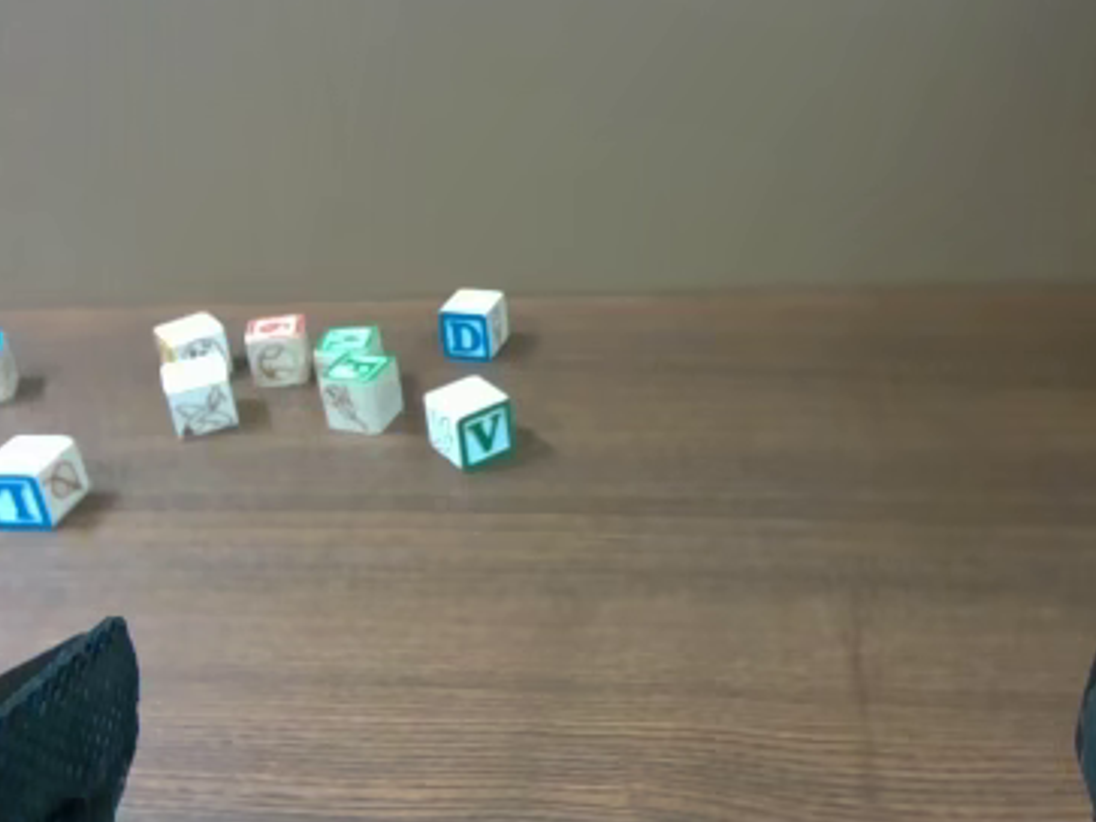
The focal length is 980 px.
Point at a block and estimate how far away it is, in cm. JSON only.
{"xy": [31, 478], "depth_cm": 41.7}
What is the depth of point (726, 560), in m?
0.39
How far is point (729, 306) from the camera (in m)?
0.60
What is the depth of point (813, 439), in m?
0.46
